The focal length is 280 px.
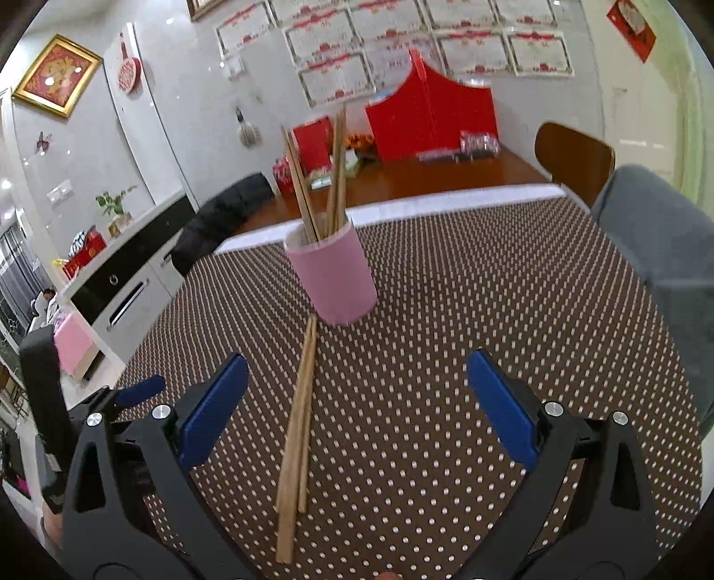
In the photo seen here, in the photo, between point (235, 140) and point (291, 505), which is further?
point (235, 140)

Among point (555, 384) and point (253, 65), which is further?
point (253, 65)

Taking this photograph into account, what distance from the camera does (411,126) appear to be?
0.76 m

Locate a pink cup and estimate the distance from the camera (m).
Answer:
(333, 277), 0.286 m

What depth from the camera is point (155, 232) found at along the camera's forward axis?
106.2cm

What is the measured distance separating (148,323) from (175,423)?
1297mm

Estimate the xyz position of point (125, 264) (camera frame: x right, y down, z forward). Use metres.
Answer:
(-1.027, -0.048, 0.888)

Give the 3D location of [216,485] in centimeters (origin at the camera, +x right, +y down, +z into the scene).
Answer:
(-14.0, 20.7, 18.4)

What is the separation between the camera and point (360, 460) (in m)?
0.19

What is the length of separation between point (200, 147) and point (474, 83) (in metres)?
1.23

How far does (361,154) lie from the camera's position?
90.7cm

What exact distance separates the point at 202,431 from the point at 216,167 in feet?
4.62

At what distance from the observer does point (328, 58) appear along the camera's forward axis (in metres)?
0.80

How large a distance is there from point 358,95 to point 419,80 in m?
0.31

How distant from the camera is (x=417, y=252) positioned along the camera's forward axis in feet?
1.28

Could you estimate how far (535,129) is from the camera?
80.0 centimetres

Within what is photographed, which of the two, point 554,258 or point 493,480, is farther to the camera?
point 554,258

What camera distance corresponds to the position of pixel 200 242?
2.296ft
